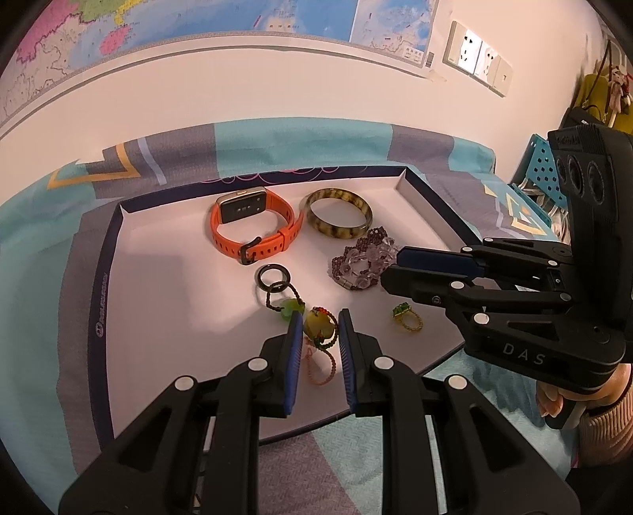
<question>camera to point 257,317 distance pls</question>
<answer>0.144 meters</answer>
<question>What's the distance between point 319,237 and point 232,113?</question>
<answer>0.188 meters</answer>
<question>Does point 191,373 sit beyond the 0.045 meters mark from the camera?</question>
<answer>yep</answer>
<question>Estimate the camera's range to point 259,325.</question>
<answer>0.140 meters</answer>
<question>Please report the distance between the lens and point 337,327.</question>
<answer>0.122 meters</answer>
